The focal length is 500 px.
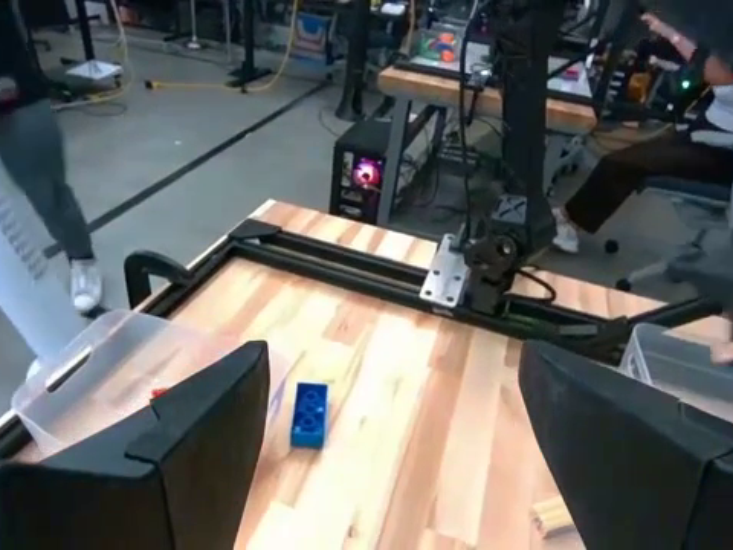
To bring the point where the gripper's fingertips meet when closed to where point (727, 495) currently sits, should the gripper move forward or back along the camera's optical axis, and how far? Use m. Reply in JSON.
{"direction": "back", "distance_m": 0.053}

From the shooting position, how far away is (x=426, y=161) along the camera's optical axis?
282.9 centimetres

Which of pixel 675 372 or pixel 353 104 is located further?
pixel 353 104

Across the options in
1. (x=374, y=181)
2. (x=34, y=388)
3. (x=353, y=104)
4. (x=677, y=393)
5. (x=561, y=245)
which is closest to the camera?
(x=34, y=388)

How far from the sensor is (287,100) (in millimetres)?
4316

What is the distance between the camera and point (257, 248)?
73.2cm

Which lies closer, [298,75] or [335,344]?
[335,344]

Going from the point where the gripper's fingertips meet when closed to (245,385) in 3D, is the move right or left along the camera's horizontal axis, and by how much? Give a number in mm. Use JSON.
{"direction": "left", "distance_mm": 27}

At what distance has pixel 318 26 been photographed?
180.55 inches

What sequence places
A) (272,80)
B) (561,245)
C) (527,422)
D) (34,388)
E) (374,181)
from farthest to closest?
(272,80) > (561,245) > (374,181) > (527,422) > (34,388)

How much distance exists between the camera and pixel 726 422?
0.069 m

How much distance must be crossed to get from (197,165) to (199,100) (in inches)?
52.33

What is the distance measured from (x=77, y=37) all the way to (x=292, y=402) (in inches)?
208.96

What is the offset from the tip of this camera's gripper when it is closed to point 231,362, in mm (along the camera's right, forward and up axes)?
(-32, -17, 4)

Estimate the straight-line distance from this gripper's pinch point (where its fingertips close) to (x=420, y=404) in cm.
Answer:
45.6

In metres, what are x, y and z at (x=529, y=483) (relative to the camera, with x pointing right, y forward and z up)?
(0.156, 0.478, -0.201)

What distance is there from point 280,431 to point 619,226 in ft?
10.068

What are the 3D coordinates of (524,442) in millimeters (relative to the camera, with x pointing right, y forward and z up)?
(165, 520, -175)

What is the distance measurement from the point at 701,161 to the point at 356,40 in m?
2.564

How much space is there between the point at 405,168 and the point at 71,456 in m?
2.608

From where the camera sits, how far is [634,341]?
0.557m

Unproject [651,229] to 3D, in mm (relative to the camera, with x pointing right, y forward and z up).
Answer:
(1732, 3064, 275)

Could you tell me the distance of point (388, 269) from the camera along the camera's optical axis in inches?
28.88

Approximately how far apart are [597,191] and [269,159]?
1.965 meters

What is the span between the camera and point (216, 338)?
1.811ft

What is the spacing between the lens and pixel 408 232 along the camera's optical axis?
2.483 metres

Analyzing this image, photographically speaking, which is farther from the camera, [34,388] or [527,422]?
[527,422]
